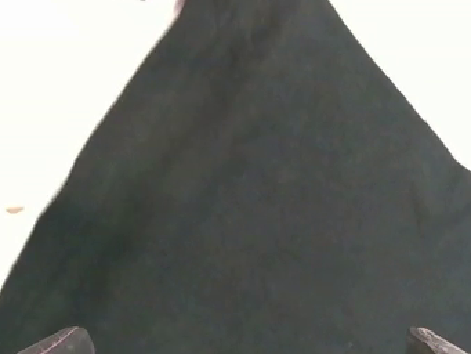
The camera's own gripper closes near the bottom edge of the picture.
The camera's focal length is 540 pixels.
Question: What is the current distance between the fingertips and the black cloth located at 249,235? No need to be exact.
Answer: 12cm

